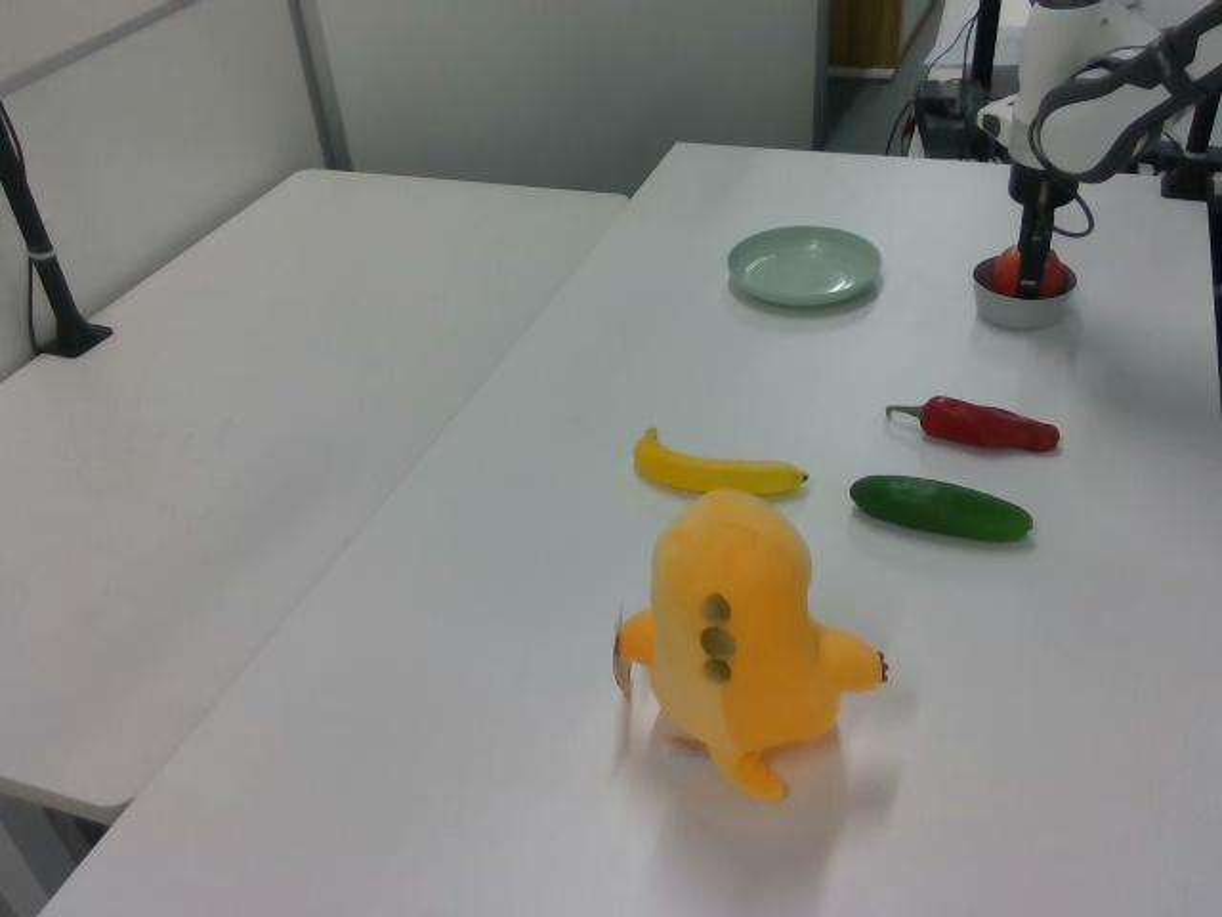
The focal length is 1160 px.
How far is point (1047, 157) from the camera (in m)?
1.13
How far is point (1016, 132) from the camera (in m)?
1.25
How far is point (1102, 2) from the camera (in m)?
1.13
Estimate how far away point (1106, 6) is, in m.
1.13
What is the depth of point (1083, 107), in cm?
107.8
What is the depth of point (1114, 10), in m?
1.13
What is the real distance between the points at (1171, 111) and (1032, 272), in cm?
31.0
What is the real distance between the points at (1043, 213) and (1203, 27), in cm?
32.9
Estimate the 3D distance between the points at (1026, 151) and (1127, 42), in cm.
15.3
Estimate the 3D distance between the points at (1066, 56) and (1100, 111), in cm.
11.9
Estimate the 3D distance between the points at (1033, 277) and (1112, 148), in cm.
25.9
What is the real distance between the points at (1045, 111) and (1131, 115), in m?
0.09
